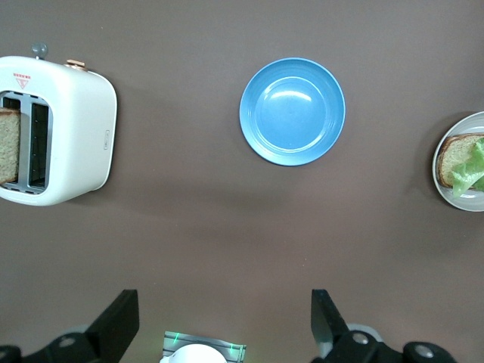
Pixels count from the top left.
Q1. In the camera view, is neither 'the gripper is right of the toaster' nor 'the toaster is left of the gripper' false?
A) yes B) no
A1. A

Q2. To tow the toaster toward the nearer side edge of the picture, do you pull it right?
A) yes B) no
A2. B

